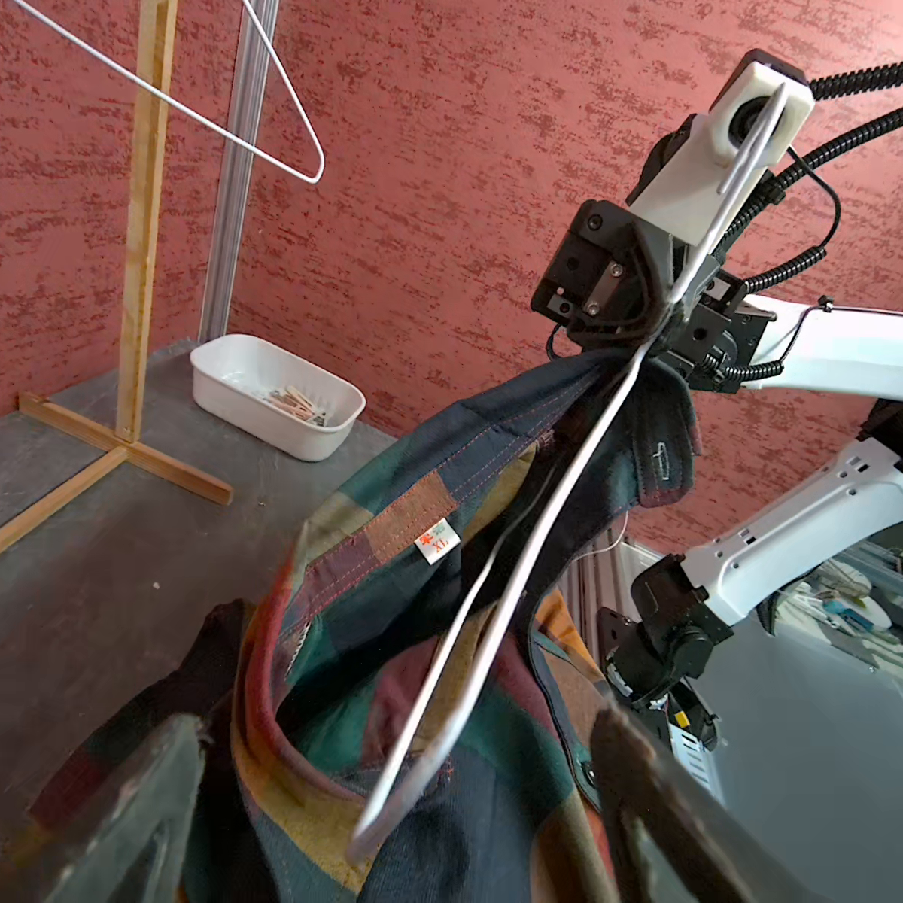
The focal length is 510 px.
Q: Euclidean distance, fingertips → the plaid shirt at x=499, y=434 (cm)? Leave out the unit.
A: 15.2
